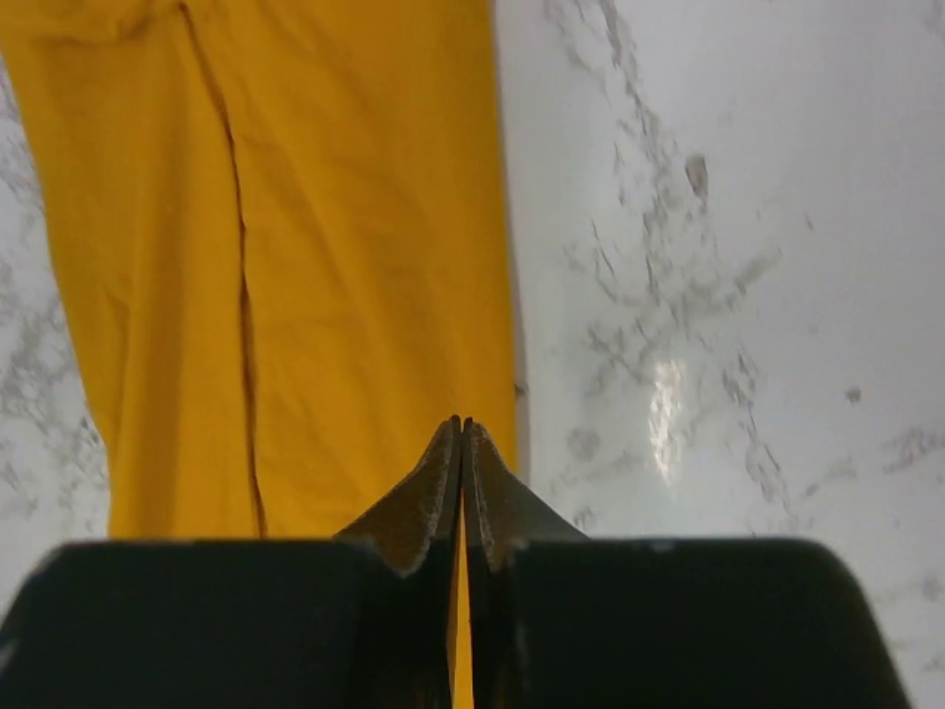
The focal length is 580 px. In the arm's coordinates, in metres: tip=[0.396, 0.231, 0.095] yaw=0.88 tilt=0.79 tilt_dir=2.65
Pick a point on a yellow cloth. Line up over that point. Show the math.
Yellow cloth: at (270, 176)
Where the gripper would land: (501, 392)
Gap right in the image ≈ -0.089 m
Gap up in the image ≈ 0.083 m
Image right, in the arm's axes = (cos(yaw), sin(yaw)) = (cos(0.88), sin(0.88)) = (0.637, 0.771)
Image up, in the arm's axes = (-sin(yaw), cos(yaw)) = (-0.771, 0.637)
Move = gap right × image right + gap up × image up = -0.089 × (0.637, 0.771) + 0.083 × (-0.771, 0.637) = (-0.121, -0.016) m
Target = tip + move = (0.396, 0.231) + (-0.121, -0.016) = (0.275, 0.215) m
Length of the move = √((-0.121)² + (-0.016)²) = 0.122 m
Already lined up (within 0.02 m)? 0.122 ≥ 0.02, so no
